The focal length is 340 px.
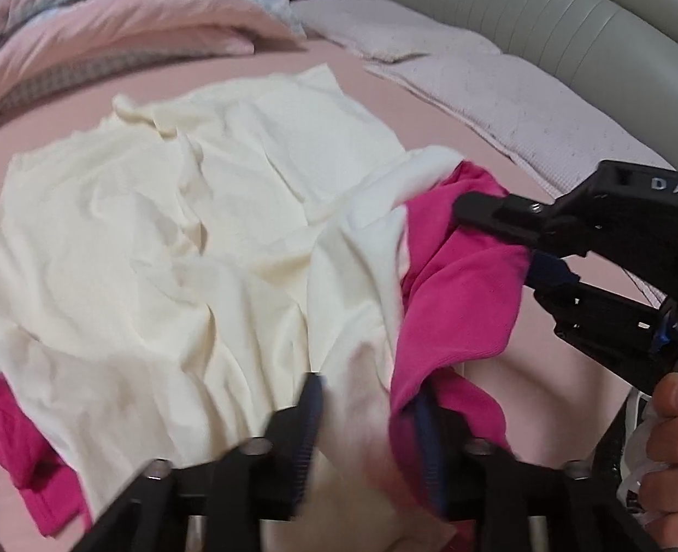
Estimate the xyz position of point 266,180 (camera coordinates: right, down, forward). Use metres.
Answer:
(-0.072, -0.093, 0.316)

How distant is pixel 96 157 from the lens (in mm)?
316

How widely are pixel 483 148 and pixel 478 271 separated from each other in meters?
0.416

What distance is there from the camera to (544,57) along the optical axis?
1.903 ft

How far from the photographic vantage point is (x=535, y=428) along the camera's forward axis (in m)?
0.208

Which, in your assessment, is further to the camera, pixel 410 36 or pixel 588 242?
pixel 410 36

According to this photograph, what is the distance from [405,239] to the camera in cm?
13.2

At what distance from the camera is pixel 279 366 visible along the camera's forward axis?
18.3 cm

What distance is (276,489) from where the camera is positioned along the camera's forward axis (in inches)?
2.63

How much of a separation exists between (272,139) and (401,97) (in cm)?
28.3

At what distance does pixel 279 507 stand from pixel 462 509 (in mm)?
43

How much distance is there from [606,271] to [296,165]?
1.273 ft

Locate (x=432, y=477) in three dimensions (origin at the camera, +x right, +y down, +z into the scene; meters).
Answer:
(0.023, 0.051, 0.071)

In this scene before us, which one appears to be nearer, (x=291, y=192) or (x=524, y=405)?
(x=524, y=405)

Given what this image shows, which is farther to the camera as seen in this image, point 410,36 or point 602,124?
point 410,36

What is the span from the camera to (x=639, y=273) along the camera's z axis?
0.238ft

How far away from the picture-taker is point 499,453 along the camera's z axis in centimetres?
6.9

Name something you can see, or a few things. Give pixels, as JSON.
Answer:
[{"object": "pink bed", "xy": [70, 101]}]
